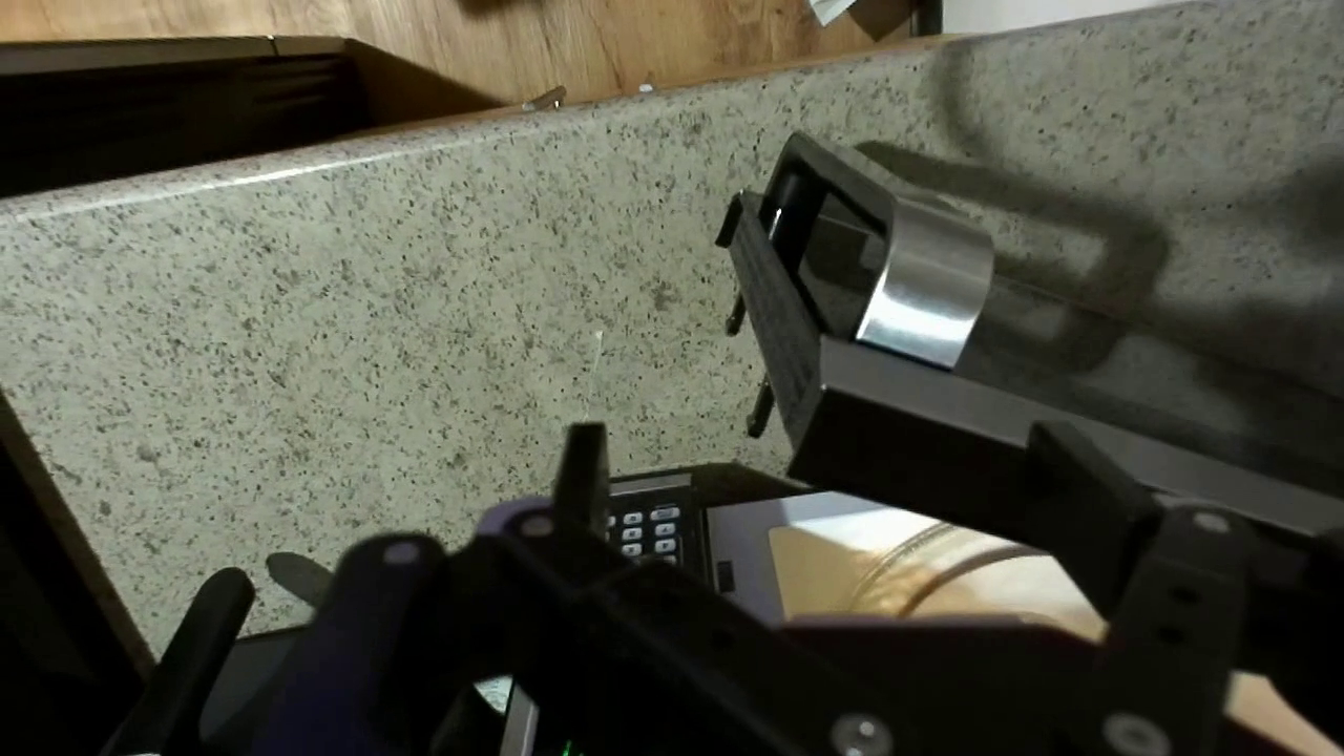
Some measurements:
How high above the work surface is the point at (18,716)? 7.0 cm
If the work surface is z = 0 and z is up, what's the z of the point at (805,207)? 9.5 cm
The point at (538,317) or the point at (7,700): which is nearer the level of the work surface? The point at (538,317)
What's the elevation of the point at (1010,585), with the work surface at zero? 5.5 cm
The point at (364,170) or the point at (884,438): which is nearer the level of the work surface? The point at (364,170)
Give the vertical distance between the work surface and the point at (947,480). 27.8 cm
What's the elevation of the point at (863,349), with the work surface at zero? 25.3 cm
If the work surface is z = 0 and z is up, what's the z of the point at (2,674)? 6.6 cm
